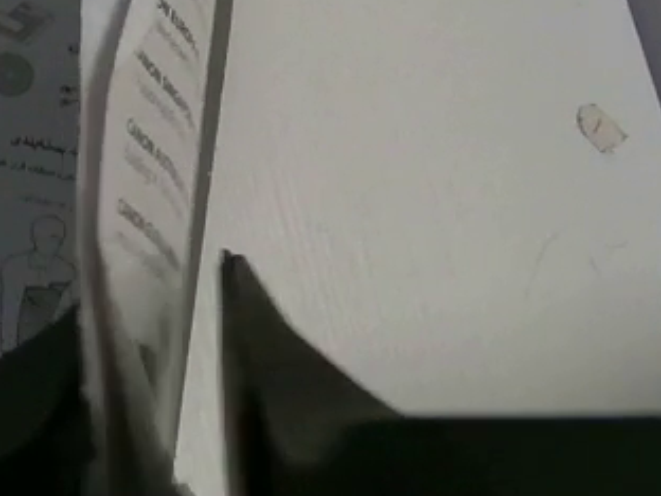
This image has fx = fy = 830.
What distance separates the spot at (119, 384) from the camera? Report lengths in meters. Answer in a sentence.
From where the picture was taken, the spot at (119, 384) is about 0.097 m away.
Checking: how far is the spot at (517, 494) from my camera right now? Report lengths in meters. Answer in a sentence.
The camera sees the spot at (517, 494) at a depth of 0.034 m.
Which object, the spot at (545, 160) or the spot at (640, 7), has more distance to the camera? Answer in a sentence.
Comparing the spot at (640, 7) and the spot at (545, 160), the more distant object is the spot at (640, 7).
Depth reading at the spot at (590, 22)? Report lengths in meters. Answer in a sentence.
The z-distance from the camera to the spot at (590, 22) is 0.432 m.
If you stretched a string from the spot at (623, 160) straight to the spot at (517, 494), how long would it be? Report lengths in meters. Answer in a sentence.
Between the spot at (623, 160) and the spot at (517, 494), the distance is 0.413 m.
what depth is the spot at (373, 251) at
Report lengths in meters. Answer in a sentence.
From the viewpoint of this photo, the spot at (373, 251) is 0.330 m away.
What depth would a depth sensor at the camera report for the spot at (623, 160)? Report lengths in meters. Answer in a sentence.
The spot at (623, 160) lies at roughly 0.421 m from the camera.
